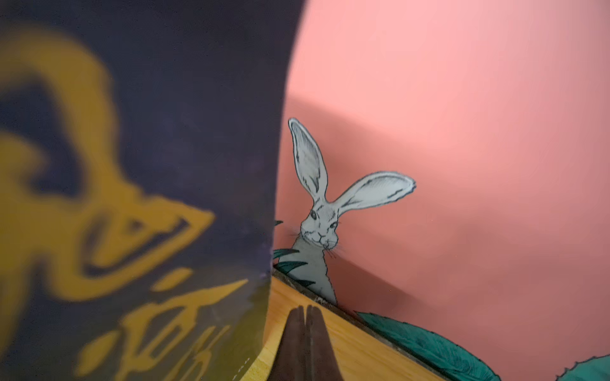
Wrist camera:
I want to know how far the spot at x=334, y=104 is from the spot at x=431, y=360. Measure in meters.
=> Roughly 0.443 meters
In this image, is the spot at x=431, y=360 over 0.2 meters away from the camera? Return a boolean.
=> True
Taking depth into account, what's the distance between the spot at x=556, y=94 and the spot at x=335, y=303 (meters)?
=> Roughly 0.401 meters
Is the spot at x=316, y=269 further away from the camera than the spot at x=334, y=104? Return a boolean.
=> True
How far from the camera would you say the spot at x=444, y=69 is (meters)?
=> Roughly 0.180 meters
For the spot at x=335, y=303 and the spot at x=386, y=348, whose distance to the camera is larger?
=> The spot at x=335, y=303
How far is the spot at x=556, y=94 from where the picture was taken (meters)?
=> Roughly 0.159 meters
